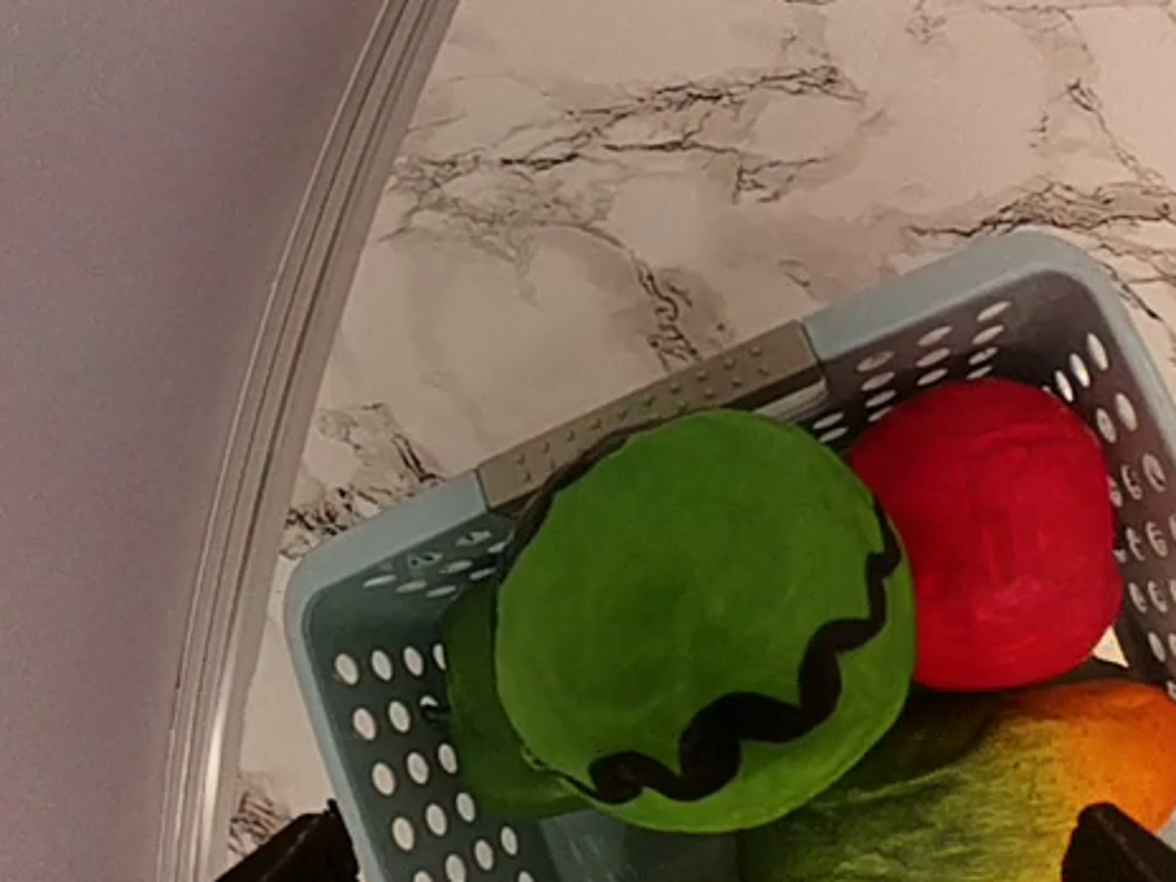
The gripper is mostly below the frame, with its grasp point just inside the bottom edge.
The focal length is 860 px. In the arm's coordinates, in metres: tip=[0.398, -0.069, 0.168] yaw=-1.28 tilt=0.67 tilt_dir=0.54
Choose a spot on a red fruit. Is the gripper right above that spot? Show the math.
Red fruit: at (989, 477)
Spot straight below the gripper: (752, 802)
Error right in the picture: about 0.046 m
Error up in the picture: about 0.057 m
Picture right, in the arm's axes = (cos(yaw), sin(yaw)) = (cos(-1.28), sin(-1.28)) = (0.287, -0.958)
Picture up, in the arm's axes = (-sin(yaw), cos(yaw)) = (0.958, 0.287)
Move = error right * picture right + error up * picture up = 0.046 * (0.287, -0.958) + 0.057 * (0.958, 0.287) = (0.068, -0.028) m
Target = tip + move = (0.398, -0.069) + (0.068, -0.028) = (0.466, -0.097) m
Distance to move = sqrt(0.068^2 + (-0.028)^2) = 0.074 m
Lined up (within 0.02 m)? 0.074 >= 0.02, so no
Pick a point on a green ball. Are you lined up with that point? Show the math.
Green ball: at (708, 596)
Spot straight below the gripper: (752, 802)
Error right in the picture: about -0.005 m
Error up in the picture: about 0.034 m
Picture right, in the arm's axes = (cos(yaw), sin(yaw)) = (cos(-1.28), sin(-1.28)) = (0.287, -0.958)
Picture up, in the arm's axes = (-sin(yaw), cos(yaw)) = (0.958, 0.287)
Move = error right * picture right + error up * picture up = -0.005 * (0.287, -0.958) + 0.034 * (0.958, 0.287) = (0.031, 0.015) m
Target = tip + move = (0.398, -0.069) + (0.031, 0.015) = (0.429, -0.054) m
Distance to move = sqrt(0.031^2 + 0.015^2) = 0.034 m
Lined up (within 0.02 m)? 0.034 >= 0.02, so no
